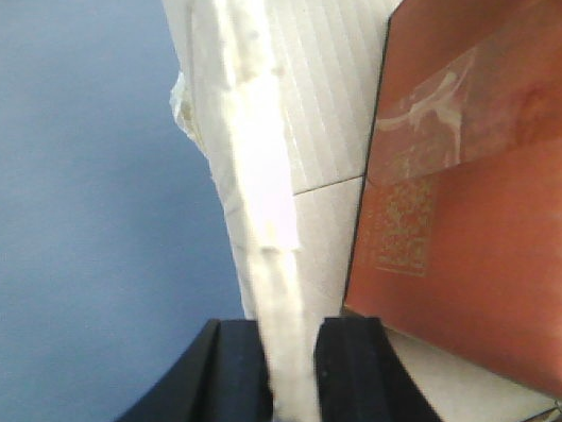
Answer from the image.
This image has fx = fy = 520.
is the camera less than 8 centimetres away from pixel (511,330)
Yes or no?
no
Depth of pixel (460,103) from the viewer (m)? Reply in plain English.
Pixel (460,103) appears at a camera distance of 0.193 metres.
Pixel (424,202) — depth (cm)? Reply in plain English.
From the lens, pixel (424,202) is about 20.1 centimetres away.
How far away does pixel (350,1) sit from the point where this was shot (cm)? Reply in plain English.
From where the picture was taken, pixel (350,1) is about 27.8 centimetres away.
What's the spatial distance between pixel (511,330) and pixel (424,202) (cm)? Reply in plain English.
A string stretched from pixel (511,330) to pixel (424,202) would measure 6.7 centimetres.
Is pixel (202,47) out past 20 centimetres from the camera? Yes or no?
no
